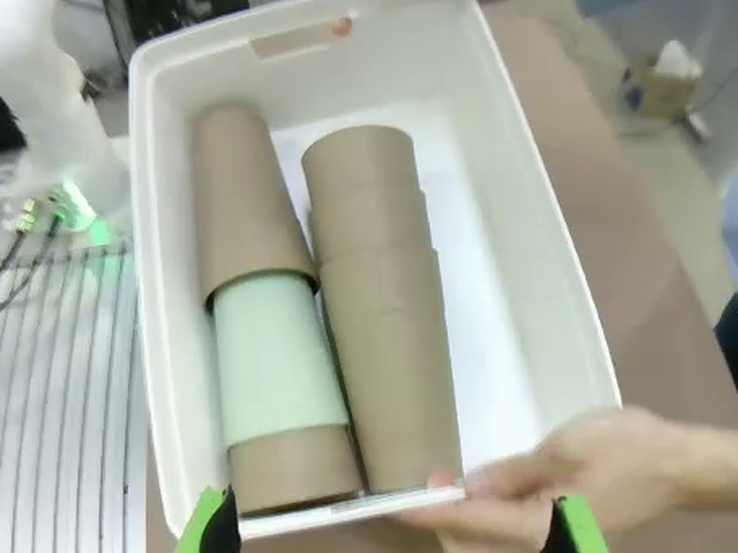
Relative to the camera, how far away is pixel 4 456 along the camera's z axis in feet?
2.004

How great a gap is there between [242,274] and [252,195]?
65 mm

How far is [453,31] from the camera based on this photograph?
42.3 centimetres

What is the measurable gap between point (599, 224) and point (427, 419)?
16.96 inches

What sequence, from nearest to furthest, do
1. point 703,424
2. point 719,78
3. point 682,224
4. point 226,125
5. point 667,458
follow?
point 667,458, point 226,125, point 703,424, point 682,224, point 719,78

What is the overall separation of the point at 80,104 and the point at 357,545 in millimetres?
657

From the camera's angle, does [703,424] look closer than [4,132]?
Yes

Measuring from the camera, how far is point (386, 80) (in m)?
0.459

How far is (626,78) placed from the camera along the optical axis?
7.125ft

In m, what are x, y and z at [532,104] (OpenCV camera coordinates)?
(0.231, -0.245, 0.780)

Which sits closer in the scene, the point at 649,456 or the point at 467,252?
the point at 649,456

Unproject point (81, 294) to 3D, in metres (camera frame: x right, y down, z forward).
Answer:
(-0.403, 0.020, 0.750)

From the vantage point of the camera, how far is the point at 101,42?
6.976ft

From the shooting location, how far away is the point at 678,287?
601mm

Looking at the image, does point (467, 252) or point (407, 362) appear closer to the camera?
point (407, 362)

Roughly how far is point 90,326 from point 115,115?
5.275 feet

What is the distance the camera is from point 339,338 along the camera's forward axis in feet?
1.150

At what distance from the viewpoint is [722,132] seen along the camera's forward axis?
2155mm

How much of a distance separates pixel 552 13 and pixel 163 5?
1.854 metres

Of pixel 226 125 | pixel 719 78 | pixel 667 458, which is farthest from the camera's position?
pixel 719 78

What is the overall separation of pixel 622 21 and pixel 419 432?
3.012 metres

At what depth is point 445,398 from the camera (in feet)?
1.089

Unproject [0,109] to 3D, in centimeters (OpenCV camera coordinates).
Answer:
(-138.7, -66.0, 184.5)
